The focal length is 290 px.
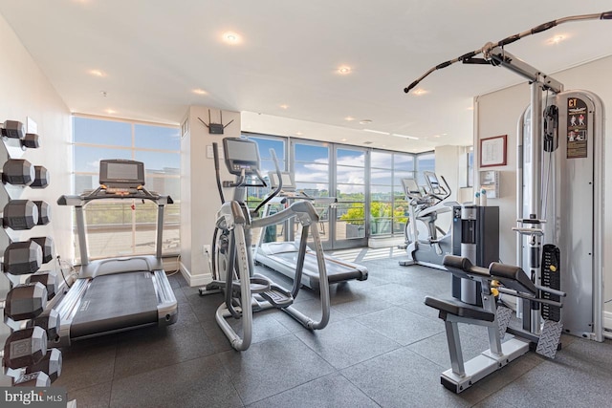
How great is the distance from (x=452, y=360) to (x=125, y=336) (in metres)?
2.87

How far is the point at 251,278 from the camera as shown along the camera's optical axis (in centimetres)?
330

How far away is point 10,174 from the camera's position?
5.05ft

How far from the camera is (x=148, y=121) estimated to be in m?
5.34

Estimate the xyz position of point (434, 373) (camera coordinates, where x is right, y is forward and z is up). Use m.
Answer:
(0.96, 2.19, -1.26)

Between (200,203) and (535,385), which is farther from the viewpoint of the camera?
(200,203)

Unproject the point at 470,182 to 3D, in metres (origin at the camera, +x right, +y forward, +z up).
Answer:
(4.38, 7.80, 0.56)

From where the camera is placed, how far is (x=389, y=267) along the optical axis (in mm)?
5641

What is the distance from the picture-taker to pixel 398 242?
27.6ft

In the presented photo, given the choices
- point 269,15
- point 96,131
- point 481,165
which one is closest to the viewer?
point 269,15

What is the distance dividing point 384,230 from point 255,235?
159 inches

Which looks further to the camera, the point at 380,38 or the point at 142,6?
the point at 380,38

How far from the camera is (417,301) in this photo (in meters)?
3.76

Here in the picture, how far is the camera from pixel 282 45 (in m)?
2.72

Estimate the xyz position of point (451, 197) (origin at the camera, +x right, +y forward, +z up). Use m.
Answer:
(3.96, 7.97, 0.18)

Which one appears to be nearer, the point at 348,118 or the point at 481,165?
the point at 481,165

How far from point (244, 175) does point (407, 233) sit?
183 inches

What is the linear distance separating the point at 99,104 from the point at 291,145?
3.78 metres

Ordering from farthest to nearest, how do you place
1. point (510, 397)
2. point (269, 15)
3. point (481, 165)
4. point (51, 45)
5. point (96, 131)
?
1. point (96, 131)
2. point (481, 165)
3. point (51, 45)
4. point (269, 15)
5. point (510, 397)

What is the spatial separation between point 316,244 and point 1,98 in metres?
2.76

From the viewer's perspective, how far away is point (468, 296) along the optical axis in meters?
3.58

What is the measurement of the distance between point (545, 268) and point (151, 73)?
4456 mm

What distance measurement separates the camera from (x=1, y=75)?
229cm
